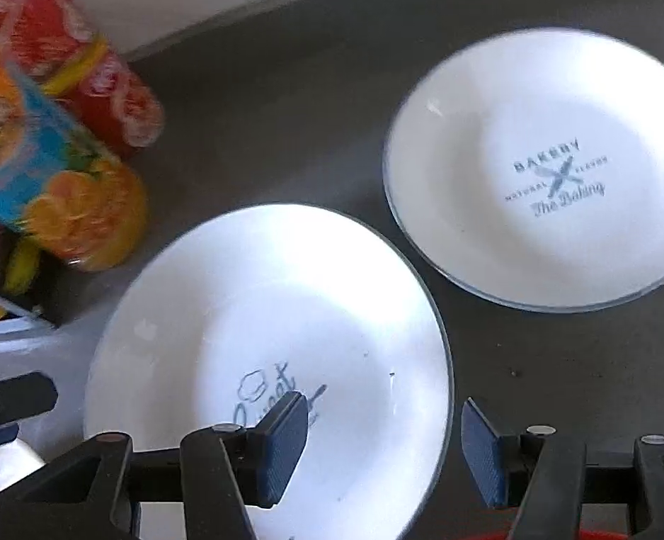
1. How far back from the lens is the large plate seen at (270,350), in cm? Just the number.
27.9
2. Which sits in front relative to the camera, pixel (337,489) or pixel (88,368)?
pixel (337,489)
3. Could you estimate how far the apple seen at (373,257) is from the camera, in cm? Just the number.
Not in the image.
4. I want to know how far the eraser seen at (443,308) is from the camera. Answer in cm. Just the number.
Not in this picture.
